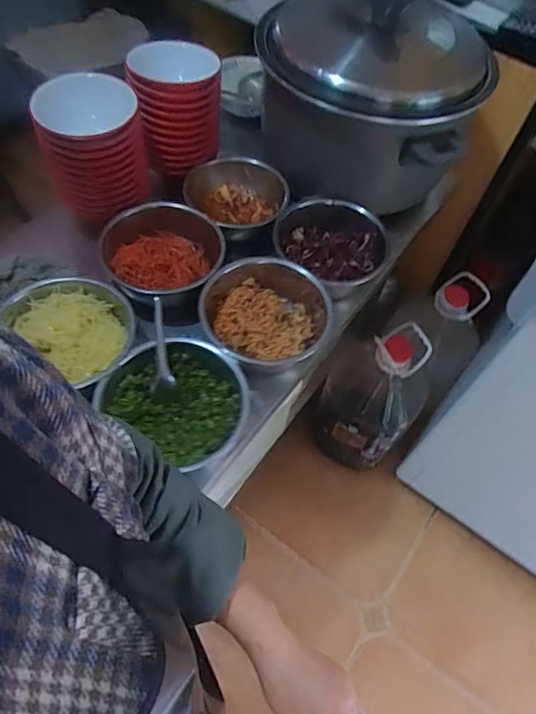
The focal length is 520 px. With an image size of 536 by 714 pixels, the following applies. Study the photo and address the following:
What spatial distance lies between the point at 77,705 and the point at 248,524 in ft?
4.155

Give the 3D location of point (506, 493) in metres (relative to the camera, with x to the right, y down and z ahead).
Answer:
(0.624, 0.357, 1.353)

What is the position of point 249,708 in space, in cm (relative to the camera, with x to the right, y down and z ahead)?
(-4.4, 85.4, 125.6)

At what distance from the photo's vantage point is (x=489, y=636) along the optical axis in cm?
141.7

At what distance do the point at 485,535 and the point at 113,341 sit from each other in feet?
4.046

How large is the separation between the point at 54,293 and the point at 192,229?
0.274m

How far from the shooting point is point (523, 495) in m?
1.315

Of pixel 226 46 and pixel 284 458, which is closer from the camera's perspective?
pixel 284 458

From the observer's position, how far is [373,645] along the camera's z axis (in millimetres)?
1421

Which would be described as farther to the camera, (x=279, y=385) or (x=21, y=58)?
(x=21, y=58)

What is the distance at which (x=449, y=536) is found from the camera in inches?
60.61

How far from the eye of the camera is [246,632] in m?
0.466

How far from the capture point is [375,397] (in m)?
1.378

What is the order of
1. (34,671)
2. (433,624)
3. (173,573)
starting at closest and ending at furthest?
(34,671) → (173,573) → (433,624)

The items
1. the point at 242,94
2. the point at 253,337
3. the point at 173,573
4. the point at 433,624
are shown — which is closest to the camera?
the point at 173,573

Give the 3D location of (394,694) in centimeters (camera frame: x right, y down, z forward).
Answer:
(33.4, 89.2, 136.8)

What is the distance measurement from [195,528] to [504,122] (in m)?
1.246

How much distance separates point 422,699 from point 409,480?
1.848ft

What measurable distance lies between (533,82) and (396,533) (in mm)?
1219

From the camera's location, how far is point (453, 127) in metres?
0.880

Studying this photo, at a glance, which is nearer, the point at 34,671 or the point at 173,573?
the point at 34,671

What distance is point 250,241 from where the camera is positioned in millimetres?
947

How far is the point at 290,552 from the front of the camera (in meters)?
1.454
